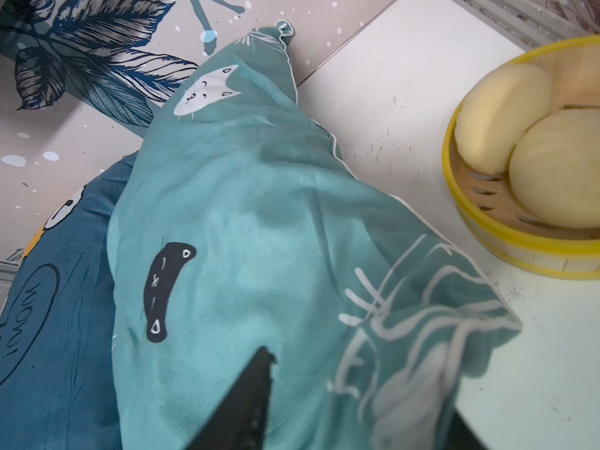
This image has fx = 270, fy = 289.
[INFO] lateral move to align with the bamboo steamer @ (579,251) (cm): right by 14.6
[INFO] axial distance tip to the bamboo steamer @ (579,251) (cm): 7.3
